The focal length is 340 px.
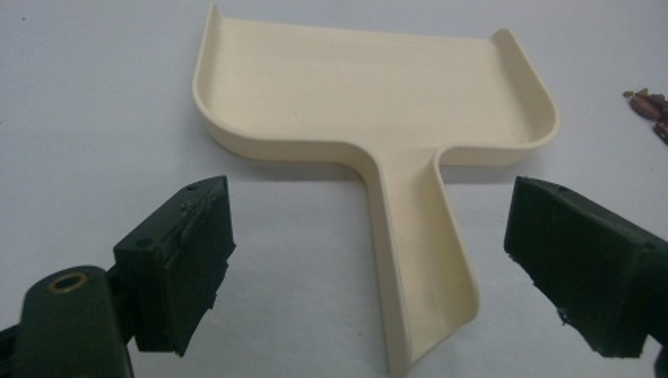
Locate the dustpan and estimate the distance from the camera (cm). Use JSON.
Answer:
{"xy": [371, 118], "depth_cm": 17.4}

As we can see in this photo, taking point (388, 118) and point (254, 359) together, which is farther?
point (388, 118)

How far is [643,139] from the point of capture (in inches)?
7.70

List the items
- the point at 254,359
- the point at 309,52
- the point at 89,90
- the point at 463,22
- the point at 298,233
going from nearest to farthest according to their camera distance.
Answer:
the point at 254,359 < the point at 298,233 < the point at 89,90 < the point at 309,52 < the point at 463,22

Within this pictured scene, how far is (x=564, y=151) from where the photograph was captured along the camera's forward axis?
0.181 m

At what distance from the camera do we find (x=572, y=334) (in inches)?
5.05

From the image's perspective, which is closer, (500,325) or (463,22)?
(500,325)

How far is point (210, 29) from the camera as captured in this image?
18.0 cm

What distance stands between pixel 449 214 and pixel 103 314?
0.399ft

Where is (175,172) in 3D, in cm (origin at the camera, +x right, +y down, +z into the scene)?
(-6.7, -0.7, 14.4)

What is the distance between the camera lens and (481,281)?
13.5 cm

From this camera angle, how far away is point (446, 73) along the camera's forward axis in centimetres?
20.3

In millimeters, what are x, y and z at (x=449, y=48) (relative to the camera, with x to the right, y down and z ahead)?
(74, -90, 218)

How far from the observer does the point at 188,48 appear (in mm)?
185

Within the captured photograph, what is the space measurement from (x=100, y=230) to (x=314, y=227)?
8.0 centimetres

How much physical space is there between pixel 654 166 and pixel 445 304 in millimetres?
154

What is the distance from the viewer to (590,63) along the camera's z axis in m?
0.231

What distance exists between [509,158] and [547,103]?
4.3 cm
